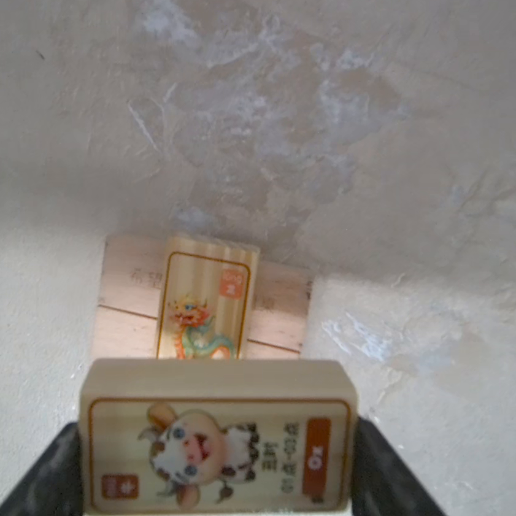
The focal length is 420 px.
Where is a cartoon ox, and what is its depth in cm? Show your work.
Position in the image: (201, 453)
Edges: (149, 451), (255, 472)
Size in the image = √((255 - 149)² + (472 - 451)²) = 108 px
Physical size ≈ 2.3 cm
Depth = focal length × physical size / size in the image = 420 × 2.3 / 108 = 8.9 cm
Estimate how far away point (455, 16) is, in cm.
14.0
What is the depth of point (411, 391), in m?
0.150
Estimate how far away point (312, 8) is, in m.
0.148
